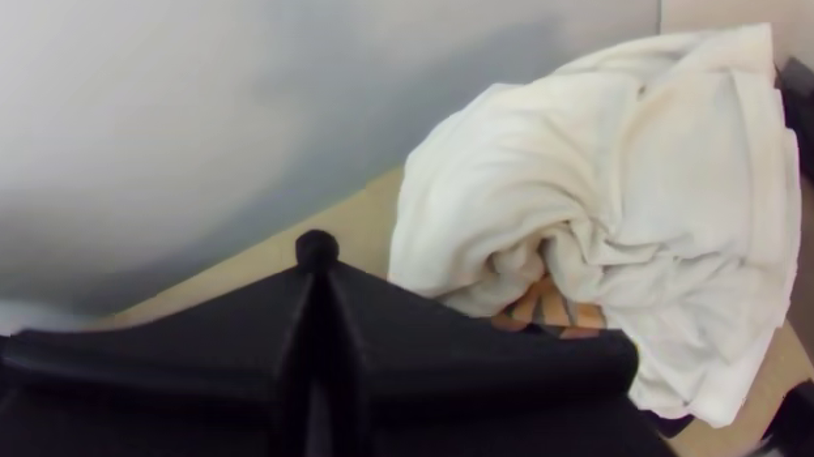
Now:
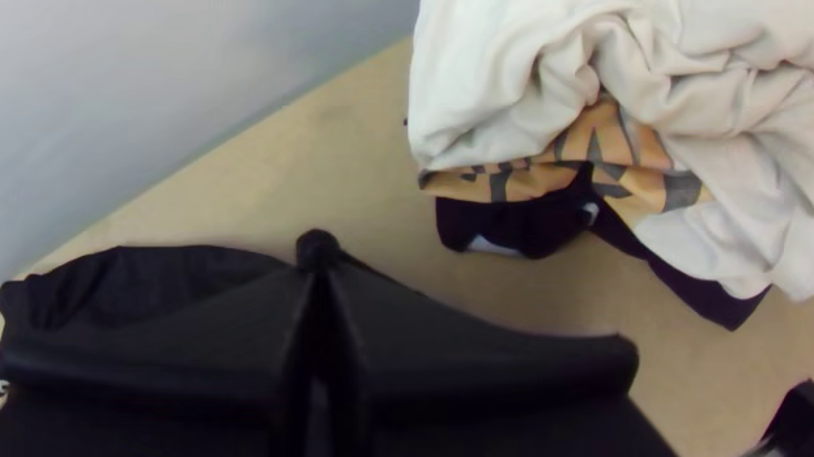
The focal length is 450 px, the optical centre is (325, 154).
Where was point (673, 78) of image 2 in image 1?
[605, 268]
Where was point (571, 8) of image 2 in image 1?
[521, 218]
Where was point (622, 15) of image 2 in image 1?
[565, 222]
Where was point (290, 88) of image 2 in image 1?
[294, 205]
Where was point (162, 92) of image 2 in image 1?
[177, 206]
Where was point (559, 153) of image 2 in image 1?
[511, 316]
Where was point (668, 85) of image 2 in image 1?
[600, 274]
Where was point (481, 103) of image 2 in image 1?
[444, 284]
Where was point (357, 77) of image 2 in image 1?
[354, 205]
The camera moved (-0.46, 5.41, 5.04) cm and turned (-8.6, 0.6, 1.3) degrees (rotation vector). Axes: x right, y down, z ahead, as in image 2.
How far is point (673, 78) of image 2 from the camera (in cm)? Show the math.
Match in image 1: (605, 268)
Lens distortion: too large to triangulate
Depth by eye ≈ 14.0 cm
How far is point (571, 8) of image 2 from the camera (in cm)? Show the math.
Match in image 1: (521, 218)
Lens distortion: too large to triangulate
Depth by eye ≈ 14.7 cm
